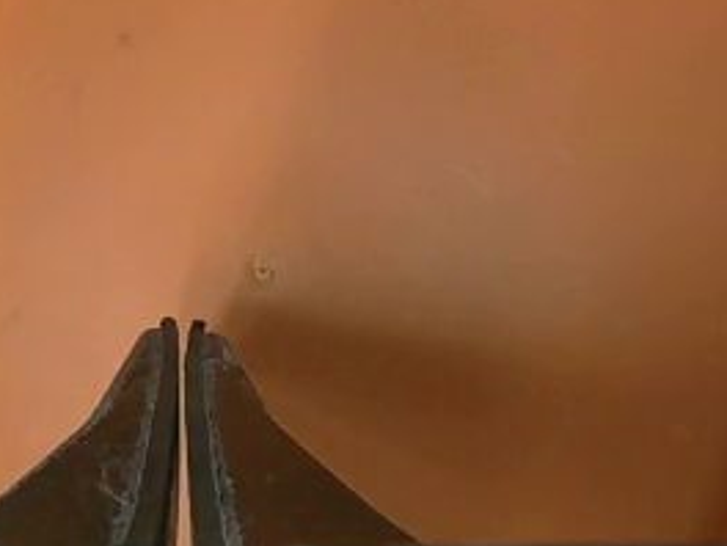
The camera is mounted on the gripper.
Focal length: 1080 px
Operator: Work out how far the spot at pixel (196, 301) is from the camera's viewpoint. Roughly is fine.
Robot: 156 mm
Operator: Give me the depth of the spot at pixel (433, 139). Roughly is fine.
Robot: 140 mm
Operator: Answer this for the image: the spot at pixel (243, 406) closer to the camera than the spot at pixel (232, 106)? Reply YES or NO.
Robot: YES
